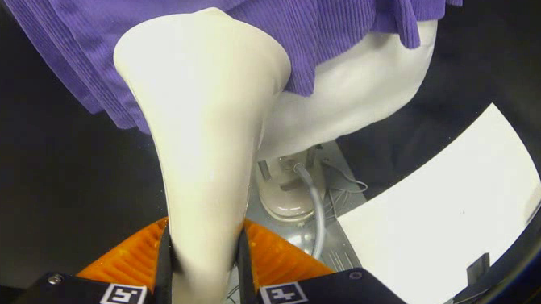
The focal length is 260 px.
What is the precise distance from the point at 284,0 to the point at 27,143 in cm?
24.6

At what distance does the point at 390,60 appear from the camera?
0.692 feet

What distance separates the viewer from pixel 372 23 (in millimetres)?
159

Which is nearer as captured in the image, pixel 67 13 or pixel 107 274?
pixel 107 274

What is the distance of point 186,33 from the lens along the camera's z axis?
112mm

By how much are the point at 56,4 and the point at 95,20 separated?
36mm

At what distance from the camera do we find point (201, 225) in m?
0.110

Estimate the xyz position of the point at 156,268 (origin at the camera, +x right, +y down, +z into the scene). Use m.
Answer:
(-0.040, 0.055, 0.088)

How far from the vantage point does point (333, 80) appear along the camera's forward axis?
20.9 centimetres

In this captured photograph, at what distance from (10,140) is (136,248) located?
6.66 inches

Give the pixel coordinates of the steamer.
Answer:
(207,132)

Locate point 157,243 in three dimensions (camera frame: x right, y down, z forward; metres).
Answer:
(-0.048, 0.051, 0.108)

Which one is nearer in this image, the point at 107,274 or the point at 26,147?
the point at 107,274

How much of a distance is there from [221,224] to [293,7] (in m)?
0.141

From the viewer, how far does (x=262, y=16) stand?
137 millimetres

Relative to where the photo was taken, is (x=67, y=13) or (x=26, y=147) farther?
(x=26, y=147)

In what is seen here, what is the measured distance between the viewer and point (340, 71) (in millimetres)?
205

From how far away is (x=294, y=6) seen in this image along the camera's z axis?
5.35 inches
